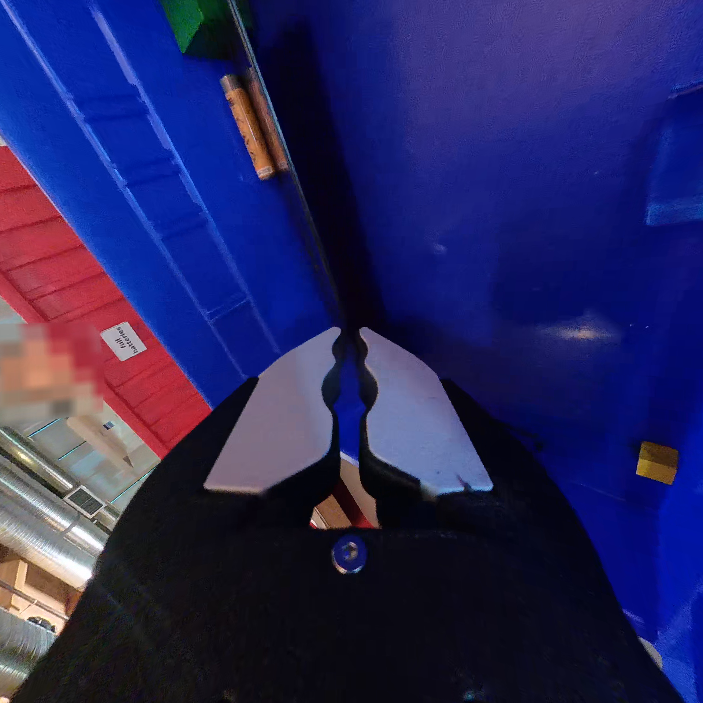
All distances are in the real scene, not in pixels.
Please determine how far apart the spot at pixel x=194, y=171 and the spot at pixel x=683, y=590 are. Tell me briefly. About 0.256 m.
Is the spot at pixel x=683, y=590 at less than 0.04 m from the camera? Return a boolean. False
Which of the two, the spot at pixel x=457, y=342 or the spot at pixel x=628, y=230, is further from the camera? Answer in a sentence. I think the spot at pixel x=457, y=342.
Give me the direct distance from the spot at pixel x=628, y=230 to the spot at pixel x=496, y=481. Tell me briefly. About 0.086 m apart.
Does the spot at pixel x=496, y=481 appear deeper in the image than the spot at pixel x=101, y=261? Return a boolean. False
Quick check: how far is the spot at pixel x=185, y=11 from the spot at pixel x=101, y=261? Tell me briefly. Roughly 0.099 m.
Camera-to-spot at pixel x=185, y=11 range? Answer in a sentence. I'd estimate 0.109 m.
